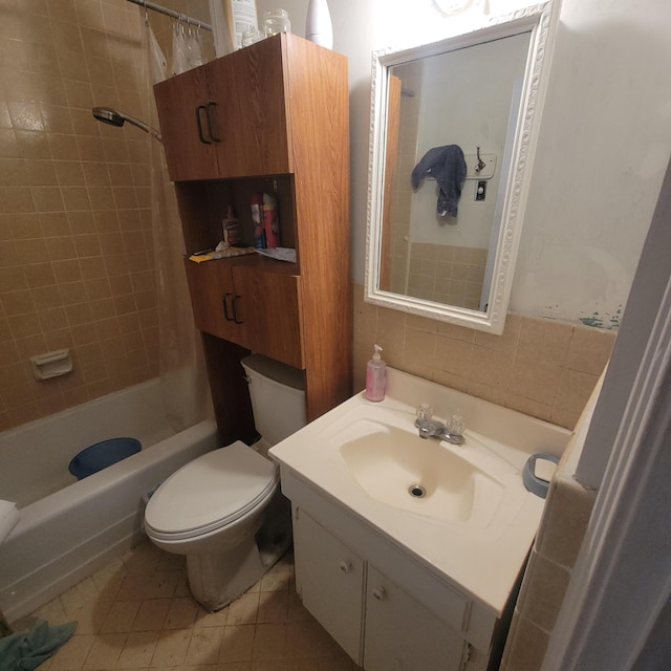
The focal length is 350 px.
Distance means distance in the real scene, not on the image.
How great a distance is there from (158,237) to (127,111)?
741mm

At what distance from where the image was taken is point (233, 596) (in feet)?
4.30

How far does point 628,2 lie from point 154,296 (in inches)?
84.2

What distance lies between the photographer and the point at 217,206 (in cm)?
146

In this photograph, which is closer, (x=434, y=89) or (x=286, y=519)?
(x=434, y=89)

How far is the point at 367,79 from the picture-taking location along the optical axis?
978 mm

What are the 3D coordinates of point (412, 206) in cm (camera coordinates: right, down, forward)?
(22, -37, 101)

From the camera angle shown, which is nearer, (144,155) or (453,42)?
(453,42)

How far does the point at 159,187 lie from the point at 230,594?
1637 millimetres

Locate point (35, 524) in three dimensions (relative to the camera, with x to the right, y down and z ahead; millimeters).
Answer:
(-1041, 656, 1210)

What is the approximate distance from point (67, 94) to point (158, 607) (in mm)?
2148

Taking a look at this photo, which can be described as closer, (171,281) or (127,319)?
(171,281)

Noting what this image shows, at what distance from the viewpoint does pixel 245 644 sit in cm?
119

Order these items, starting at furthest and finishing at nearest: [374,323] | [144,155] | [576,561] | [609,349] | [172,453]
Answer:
[144,155]
[172,453]
[374,323]
[609,349]
[576,561]

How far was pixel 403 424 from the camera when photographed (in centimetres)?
108

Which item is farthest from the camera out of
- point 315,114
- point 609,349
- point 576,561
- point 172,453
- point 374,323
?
point 172,453

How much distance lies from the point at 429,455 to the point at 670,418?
2.65 feet

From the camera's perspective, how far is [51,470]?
5.76 feet

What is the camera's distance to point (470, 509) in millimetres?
848

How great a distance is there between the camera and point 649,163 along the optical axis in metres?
0.65

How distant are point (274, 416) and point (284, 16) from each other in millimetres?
1284

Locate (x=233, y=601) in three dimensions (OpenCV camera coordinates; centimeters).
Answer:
(-38, 100, 131)

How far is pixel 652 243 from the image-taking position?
309 mm
